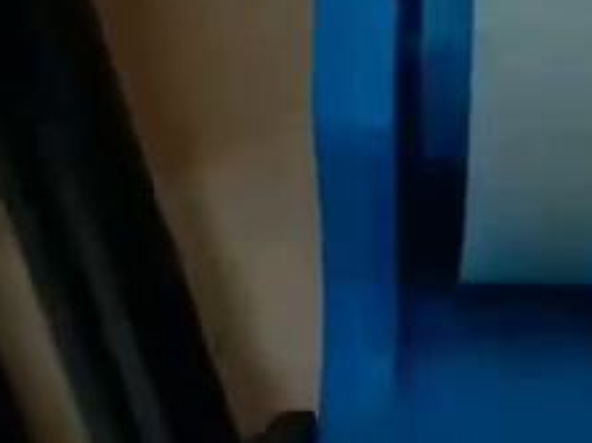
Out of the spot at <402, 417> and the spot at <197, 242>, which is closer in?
The spot at <402, 417> is nearer.
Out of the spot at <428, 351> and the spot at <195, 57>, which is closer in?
The spot at <428, 351> is nearer.
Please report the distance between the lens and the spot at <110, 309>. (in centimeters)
16.6 cm, roughly.
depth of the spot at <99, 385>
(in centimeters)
Somewhere near 16.8 cm.
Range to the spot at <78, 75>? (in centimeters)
Approximately 17.0 cm.
